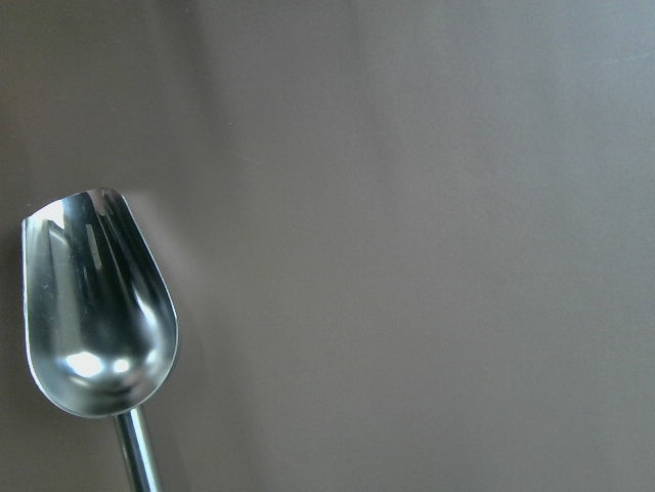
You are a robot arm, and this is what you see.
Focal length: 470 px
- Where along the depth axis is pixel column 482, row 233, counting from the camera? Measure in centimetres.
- about 34.3 cm
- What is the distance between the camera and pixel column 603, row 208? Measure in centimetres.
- about 34.4 cm
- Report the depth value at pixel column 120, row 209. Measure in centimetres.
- about 31.3 cm
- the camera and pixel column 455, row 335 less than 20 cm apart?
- no
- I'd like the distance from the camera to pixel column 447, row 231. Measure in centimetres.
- about 34.1 cm
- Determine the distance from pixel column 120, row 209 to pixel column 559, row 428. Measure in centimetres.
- about 35.6 cm
